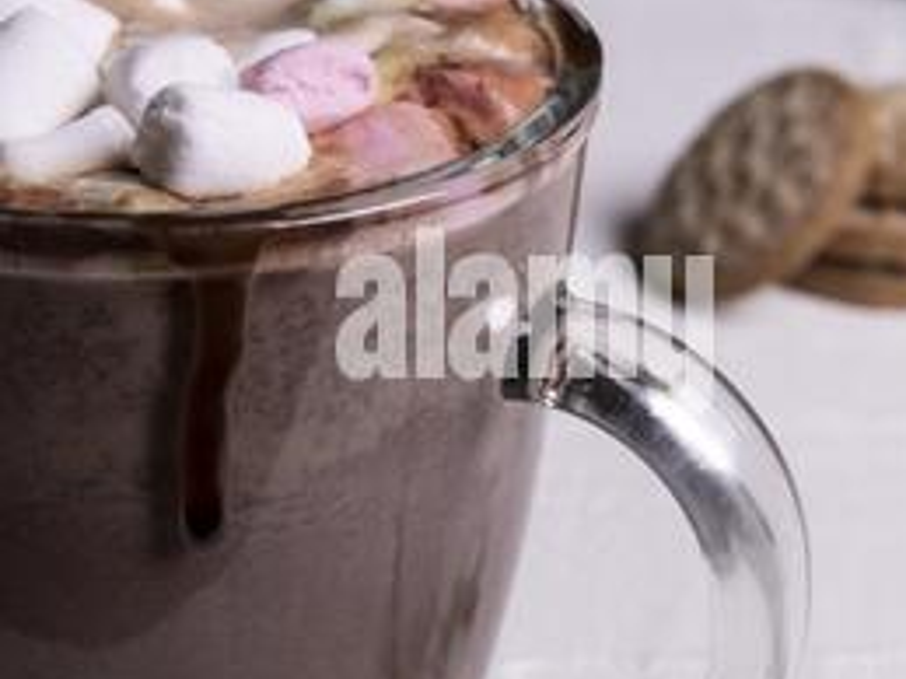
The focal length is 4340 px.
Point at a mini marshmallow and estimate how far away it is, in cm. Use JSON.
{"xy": [218, 145], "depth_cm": 49.7}
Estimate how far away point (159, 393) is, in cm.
50.5
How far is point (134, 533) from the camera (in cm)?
51.4
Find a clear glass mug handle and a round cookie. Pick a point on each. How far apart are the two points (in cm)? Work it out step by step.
Clear glass mug handle: at (743, 593), depth ≈ 53.2 cm
Round cookie: at (767, 180), depth ≈ 75.3 cm
Difference in the image plane ≈ 6.2 cm
Depth difference = 75.3 − 53.2 = 22.1 cm
Straight-line distance = √(difference in the image plane² + depth difference²) = √(6.2² + 22.1²) = 23.0 cm
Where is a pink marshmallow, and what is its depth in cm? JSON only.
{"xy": [393, 145], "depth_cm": 51.2}
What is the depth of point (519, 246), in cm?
52.6
